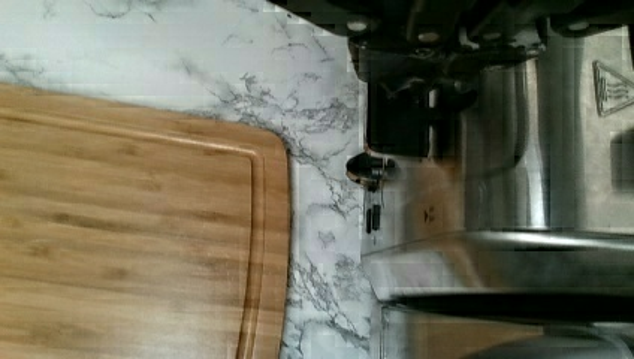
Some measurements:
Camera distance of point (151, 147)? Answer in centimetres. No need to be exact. Around 31 cm.
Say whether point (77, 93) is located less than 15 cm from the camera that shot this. nope
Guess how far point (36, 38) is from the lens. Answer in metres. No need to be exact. It's about 0.34 m away.
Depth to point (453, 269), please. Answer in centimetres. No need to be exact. I'd estimate 19 cm.
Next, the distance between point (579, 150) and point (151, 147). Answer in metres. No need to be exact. They're about 0.25 m apart.
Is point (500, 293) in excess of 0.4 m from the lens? nope
